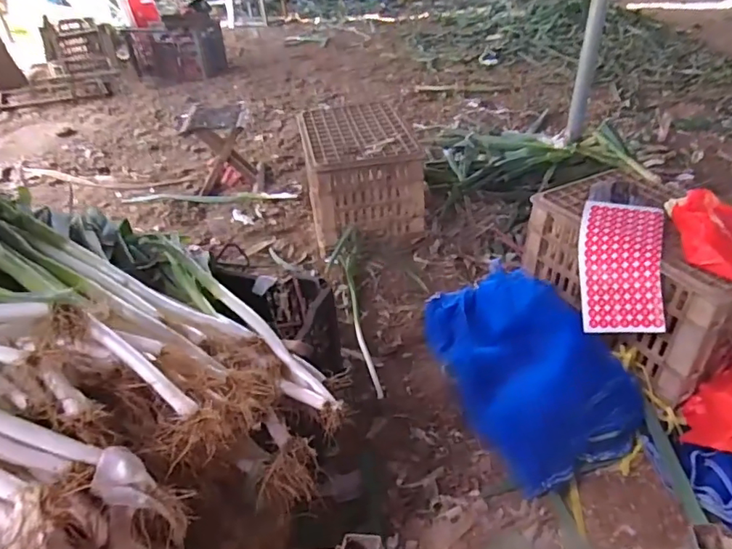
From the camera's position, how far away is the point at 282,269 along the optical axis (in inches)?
60.86

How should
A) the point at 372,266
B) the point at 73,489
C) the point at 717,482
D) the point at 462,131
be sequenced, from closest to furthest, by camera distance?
the point at 73,489
the point at 717,482
the point at 372,266
the point at 462,131

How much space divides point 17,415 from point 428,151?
179.2cm

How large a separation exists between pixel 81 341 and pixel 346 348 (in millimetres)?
669

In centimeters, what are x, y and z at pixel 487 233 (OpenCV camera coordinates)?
(38.3, -12.8, 161.3)

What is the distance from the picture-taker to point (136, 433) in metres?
0.650

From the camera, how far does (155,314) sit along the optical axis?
82.4 cm

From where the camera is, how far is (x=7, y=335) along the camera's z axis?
701 mm

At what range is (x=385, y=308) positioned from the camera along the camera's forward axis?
4.585 feet

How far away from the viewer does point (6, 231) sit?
2.834ft

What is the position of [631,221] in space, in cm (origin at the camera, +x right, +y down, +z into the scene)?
(56.4, -11.2, 106.9)

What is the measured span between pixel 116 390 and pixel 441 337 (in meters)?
0.715

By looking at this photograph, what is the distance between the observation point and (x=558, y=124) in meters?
2.400

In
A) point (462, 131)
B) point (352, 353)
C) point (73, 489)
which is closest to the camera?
point (73, 489)

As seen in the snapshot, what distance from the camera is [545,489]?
90.2 centimetres

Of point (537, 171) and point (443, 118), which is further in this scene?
point (443, 118)

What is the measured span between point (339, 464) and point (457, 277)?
25.90 inches

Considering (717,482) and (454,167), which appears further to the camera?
(454,167)

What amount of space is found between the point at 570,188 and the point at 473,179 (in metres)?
0.657

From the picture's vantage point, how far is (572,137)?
6.482 feet

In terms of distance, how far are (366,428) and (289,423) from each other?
37.5 cm

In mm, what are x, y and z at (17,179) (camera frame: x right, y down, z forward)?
(-1337, -369, 2138)

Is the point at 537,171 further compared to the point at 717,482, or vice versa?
the point at 537,171
